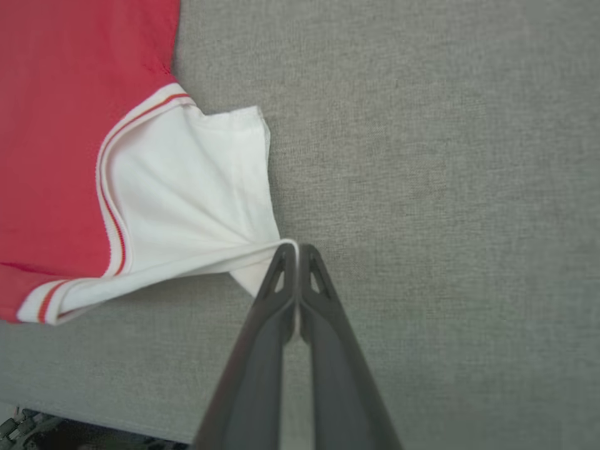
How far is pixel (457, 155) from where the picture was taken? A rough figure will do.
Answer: 14 centimeters
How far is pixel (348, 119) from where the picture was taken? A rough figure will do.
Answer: 15 centimeters
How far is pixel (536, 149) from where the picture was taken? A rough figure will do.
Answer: 14 centimeters
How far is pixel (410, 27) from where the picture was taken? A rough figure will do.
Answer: 16 centimeters
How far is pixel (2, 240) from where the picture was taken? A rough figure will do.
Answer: 19 centimeters
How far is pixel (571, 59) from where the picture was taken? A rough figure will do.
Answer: 14 centimeters
